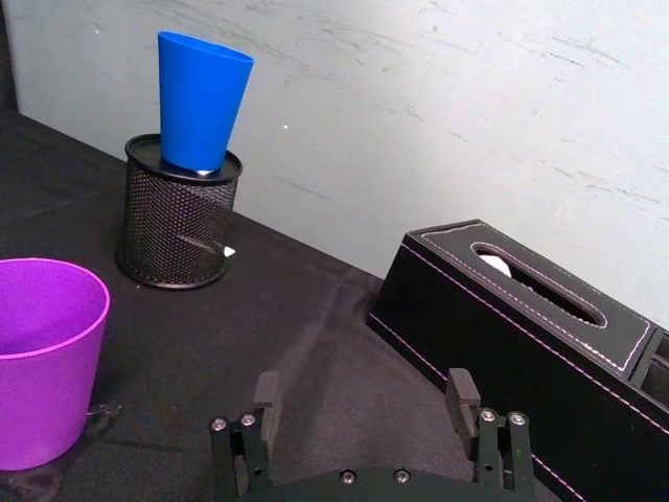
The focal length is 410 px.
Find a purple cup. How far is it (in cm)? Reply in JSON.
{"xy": [42, 356], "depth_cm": 14.4}
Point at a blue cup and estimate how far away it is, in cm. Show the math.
Location: (201, 100)
Endpoints: (159, 97), (236, 119)
Apparent span = sqrt((236 - 159)^2 + (119 - 97)^2) = 80 px
Physical span ≈ 5.1 cm
Distance = focal length * physical span / apparent span = 410 * 5.1 / 80 = 26.1 cm
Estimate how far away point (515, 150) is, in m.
0.586
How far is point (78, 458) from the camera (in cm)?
19.9
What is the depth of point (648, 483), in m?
0.234
